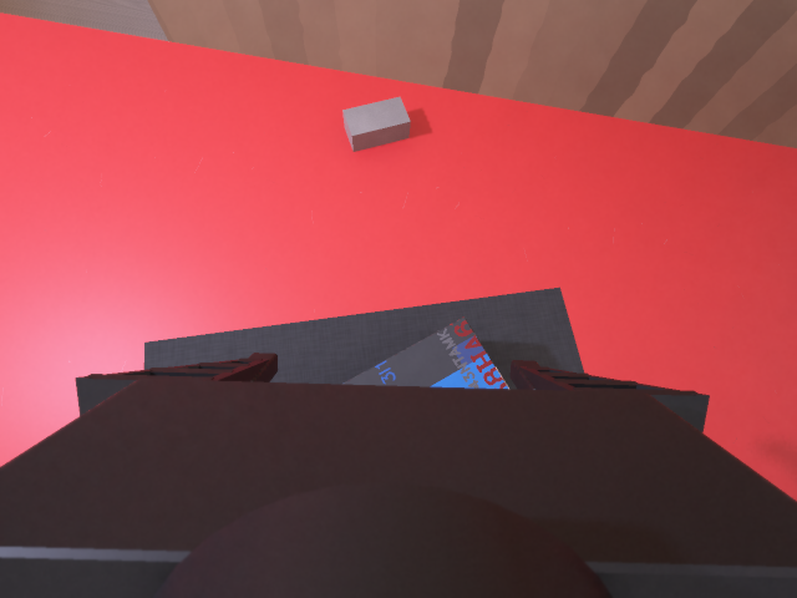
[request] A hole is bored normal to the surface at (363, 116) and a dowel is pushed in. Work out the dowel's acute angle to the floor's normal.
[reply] around 0°
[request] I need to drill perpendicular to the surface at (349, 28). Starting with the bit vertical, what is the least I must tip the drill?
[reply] around 90°
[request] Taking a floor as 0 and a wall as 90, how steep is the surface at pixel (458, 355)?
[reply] around 0°
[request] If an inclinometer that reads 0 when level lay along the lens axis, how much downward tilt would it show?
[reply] around 71°
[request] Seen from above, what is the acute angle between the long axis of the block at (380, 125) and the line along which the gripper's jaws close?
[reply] around 20°
